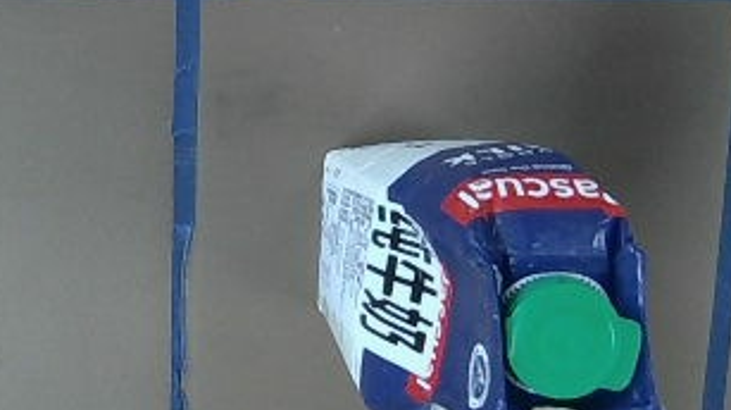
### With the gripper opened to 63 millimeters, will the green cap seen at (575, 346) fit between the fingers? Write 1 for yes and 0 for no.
1

